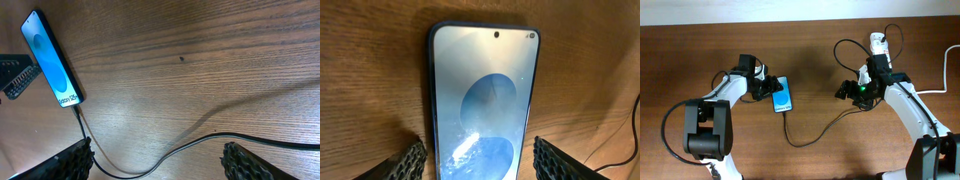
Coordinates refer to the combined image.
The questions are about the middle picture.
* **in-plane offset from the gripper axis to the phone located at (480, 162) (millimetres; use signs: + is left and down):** (-1, 27)
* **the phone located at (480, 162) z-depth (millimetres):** 118
